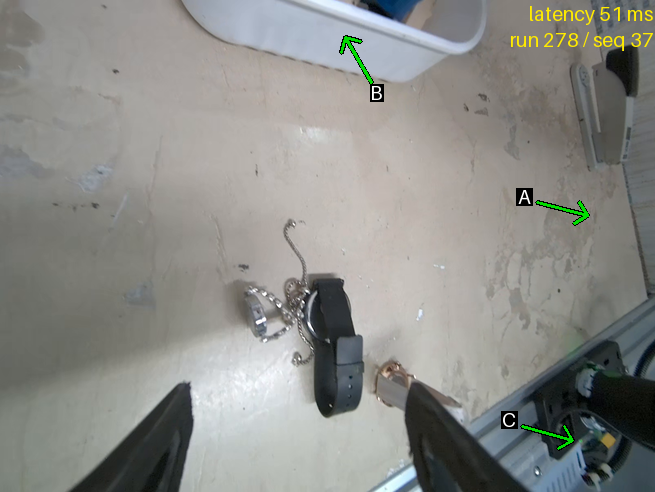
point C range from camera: 34.2 cm
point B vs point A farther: point A
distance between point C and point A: 27.7 cm
